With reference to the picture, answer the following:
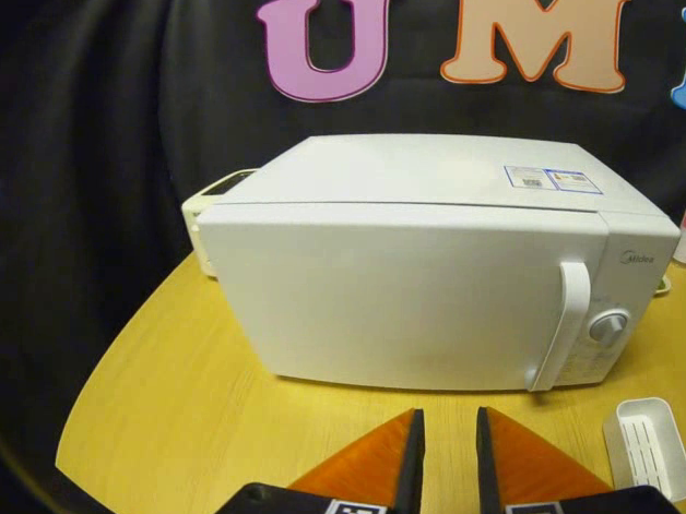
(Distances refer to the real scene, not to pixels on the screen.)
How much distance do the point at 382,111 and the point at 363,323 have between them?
491mm

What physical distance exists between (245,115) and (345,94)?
9.29 inches

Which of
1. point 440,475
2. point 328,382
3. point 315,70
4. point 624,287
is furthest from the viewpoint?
point 315,70

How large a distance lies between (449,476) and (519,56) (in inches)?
27.03

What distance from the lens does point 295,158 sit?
0.39 m

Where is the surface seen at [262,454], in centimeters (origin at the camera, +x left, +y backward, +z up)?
(10.6, -31.8, -23.4)

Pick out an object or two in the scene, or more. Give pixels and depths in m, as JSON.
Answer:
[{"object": "wooden table", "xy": [192, 410], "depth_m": 0.376}]

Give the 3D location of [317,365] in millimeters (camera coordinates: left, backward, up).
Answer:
(33, -365, -131)

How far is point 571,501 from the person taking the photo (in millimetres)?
54

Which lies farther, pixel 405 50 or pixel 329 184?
pixel 405 50

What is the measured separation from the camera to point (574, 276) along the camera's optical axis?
0.21 m

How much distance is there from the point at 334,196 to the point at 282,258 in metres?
0.07

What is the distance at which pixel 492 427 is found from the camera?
114 mm

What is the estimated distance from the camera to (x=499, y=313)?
0.847ft

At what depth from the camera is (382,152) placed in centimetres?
37.4

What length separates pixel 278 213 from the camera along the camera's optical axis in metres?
0.27

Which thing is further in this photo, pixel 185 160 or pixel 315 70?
pixel 185 160

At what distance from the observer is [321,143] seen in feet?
1.45
